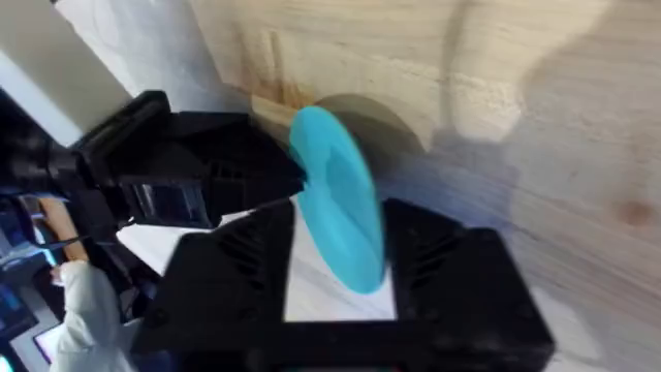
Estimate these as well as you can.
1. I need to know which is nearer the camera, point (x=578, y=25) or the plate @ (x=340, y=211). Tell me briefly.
Point (x=578, y=25), I think.
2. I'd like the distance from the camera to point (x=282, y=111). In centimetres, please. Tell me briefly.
Roughly 25.6 cm.
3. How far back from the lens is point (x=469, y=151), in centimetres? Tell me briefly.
It's about 18.4 cm away.
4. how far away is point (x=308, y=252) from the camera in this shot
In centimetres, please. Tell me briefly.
It's roughly 31.0 cm from the lens.
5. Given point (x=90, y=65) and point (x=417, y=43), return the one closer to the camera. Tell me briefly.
It looks like point (x=417, y=43) is nearer.
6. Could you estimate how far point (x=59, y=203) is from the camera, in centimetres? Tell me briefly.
116.3 cm.
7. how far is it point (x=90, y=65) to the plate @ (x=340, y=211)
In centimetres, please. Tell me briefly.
That's roughly 18.1 cm.
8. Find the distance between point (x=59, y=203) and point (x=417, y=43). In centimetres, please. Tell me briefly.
Roughly 133.4 cm.
